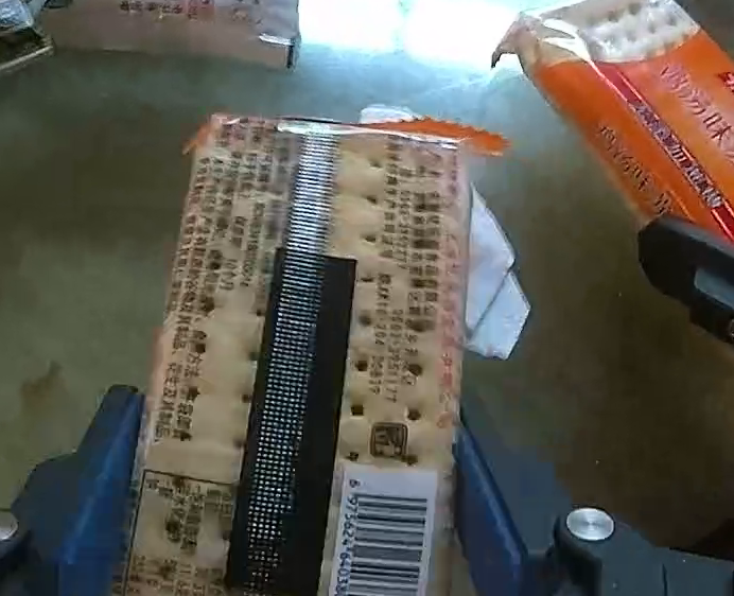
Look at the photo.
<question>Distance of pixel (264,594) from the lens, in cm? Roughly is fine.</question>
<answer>About 9 centimetres.</answer>
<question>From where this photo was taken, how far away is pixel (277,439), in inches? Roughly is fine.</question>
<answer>About 4 inches.</answer>
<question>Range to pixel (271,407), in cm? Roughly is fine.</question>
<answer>About 10 centimetres.</answer>
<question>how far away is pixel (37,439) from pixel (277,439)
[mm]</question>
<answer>About 83 millimetres.</answer>
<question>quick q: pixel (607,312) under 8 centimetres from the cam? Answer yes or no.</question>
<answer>No.</answer>
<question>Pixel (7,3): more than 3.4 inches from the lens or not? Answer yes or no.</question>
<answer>Yes.</answer>
